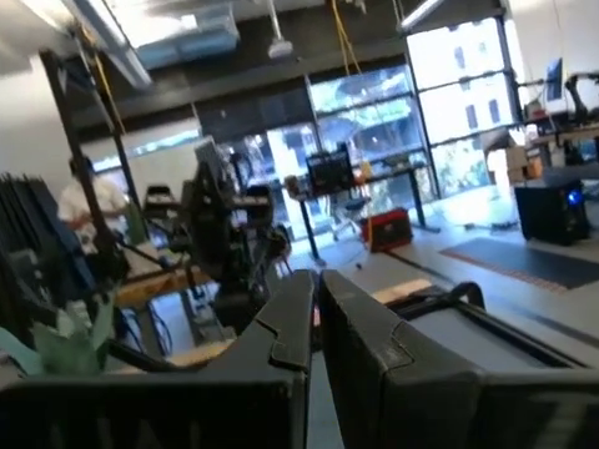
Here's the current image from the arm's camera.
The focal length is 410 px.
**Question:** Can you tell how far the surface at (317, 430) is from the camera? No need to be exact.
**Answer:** 18 inches

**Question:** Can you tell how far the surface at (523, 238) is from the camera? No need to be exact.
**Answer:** 122 inches

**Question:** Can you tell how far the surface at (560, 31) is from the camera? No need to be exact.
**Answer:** 146 inches

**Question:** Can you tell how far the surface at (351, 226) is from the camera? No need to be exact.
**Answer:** 163 inches

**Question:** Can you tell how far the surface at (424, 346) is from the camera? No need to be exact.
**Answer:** 3 inches

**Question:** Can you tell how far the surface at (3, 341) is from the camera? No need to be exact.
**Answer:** 20 inches

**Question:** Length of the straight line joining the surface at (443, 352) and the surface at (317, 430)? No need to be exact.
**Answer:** 17 inches

